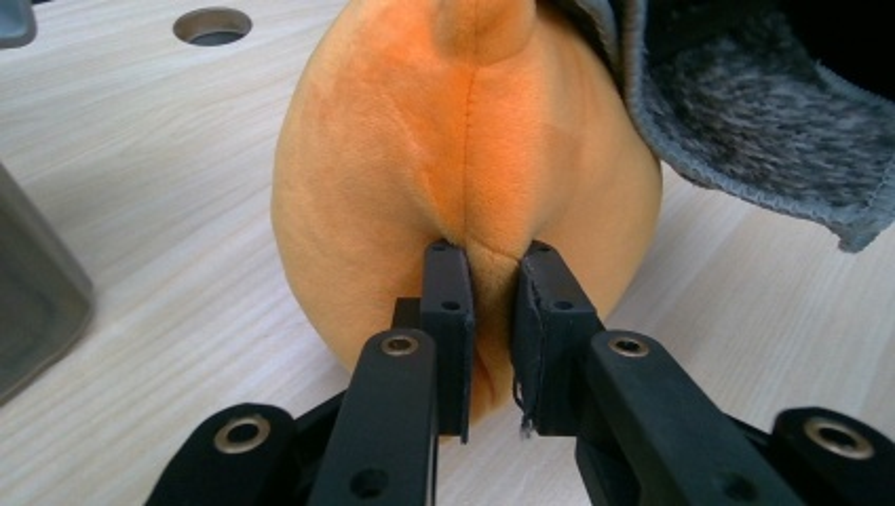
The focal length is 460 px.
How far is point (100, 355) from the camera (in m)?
0.17
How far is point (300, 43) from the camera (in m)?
0.30
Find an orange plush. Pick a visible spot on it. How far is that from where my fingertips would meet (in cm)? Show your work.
Where the fingertips would meet: at (489, 279), depth ≈ 11.2 cm
Orange plush: at (461, 140), depth ≈ 8.4 cm
Forward = object depth - fingertip depth = 8.4 - 11.2 = -2.8 cm
Right of the fingertips ≈ -0.8 cm
Down from the fingertips ≈ -2.7 cm
Straight-line distance = sqrt(forward^2 + right^2 + down^2) = sqrt((-2.8)^2 + (-0.8)^2 + (-2.7)^2) = 4.0 cm
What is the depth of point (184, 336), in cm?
18.0
